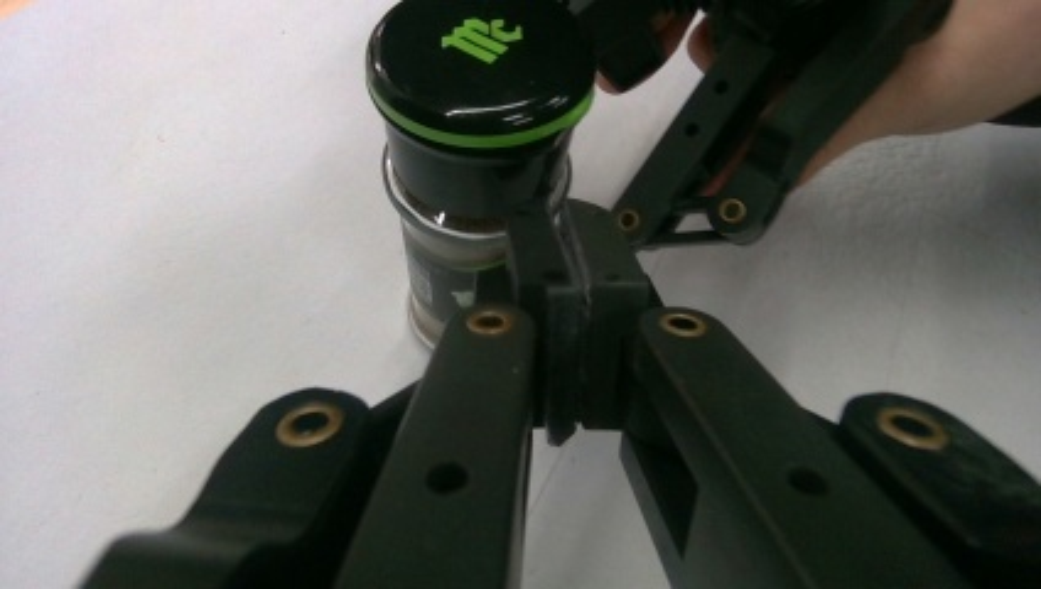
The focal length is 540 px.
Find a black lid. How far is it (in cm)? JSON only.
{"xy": [482, 67], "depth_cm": 9.0}
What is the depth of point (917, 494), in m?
0.05
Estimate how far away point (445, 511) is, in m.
0.05
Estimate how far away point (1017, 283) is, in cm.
21.9
